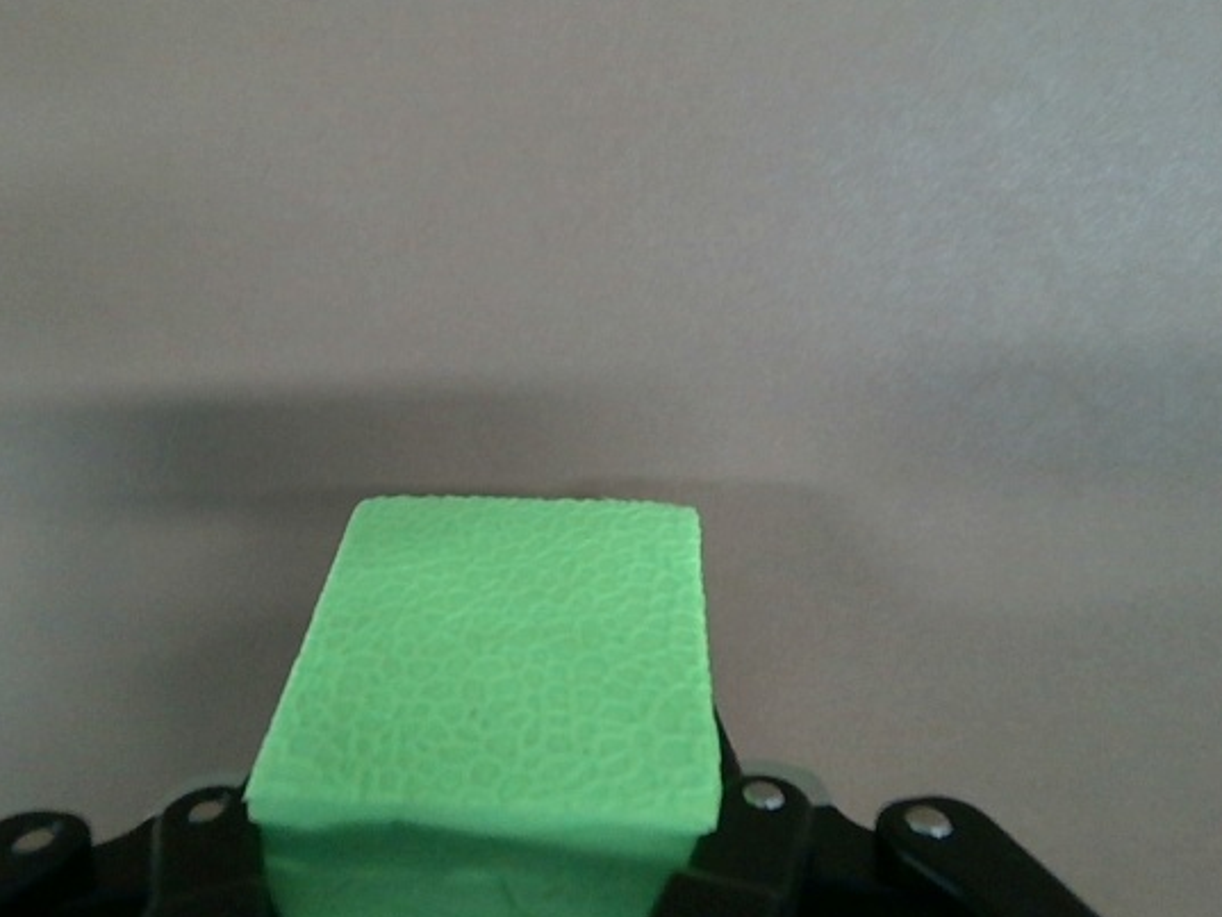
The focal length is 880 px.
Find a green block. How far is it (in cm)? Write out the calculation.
Location: (490, 749)
Edge pixels: (276, 714), (713, 714)
Apparent size = 713 - 276 = 437 px
Actual size ≈ 5.7 cm
Depth = focal length · actual size / apparent size = 880 · 5.7 / 437 = 11.5 cm
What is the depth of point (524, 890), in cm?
10.4
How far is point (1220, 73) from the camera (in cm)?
18.8
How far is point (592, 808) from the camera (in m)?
0.101
